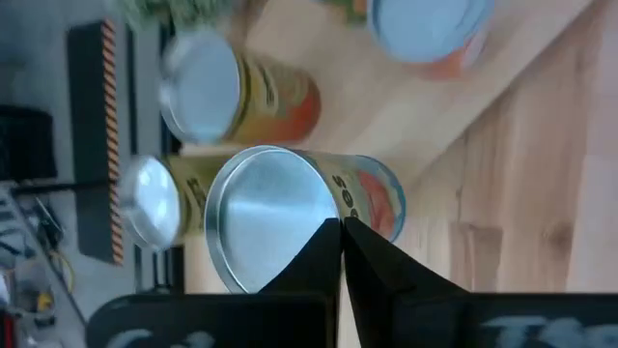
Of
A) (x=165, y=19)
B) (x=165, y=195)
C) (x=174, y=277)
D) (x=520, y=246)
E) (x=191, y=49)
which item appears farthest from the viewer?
(x=174, y=277)

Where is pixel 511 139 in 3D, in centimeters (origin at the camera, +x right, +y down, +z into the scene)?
(15.3, -2.9, 23.8)

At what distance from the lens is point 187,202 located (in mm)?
213

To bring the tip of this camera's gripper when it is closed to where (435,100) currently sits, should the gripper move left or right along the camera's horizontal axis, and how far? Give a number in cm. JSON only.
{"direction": "right", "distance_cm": 7.7}

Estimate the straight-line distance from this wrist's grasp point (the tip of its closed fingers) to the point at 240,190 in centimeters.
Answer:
4.9

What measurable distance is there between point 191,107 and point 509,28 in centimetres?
20.6

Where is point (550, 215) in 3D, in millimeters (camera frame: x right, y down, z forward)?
(178, 28, 230)

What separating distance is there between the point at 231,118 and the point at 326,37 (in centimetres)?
12.1

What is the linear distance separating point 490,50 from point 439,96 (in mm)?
40

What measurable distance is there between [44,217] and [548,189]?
2888 mm

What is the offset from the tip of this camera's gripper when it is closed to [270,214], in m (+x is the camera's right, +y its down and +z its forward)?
(-0.027, -0.004, 0.018)

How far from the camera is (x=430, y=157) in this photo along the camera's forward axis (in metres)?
0.223

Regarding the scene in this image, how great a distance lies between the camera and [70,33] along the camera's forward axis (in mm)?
1884

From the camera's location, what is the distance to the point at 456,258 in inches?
10.34

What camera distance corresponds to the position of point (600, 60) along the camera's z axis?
0.692 feet

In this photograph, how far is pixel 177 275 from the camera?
41.4 cm

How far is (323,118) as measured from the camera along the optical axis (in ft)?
0.853

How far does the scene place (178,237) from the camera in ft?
0.713

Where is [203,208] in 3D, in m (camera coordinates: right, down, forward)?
(-0.077, 0.022, 0.221)

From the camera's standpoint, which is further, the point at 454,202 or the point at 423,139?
the point at 454,202

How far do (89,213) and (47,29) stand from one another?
120.8 cm

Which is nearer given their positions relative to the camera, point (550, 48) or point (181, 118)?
point (181, 118)

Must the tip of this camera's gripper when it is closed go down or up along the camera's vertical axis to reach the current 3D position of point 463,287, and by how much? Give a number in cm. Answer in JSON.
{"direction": "down", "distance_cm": 7.4}

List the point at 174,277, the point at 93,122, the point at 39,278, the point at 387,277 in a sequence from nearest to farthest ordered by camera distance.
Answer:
the point at 387,277
the point at 174,277
the point at 93,122
the point at 39,278

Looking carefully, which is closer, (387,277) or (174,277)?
(387,277)

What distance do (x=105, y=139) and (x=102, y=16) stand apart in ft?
2.244

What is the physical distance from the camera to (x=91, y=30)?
70.60 inches
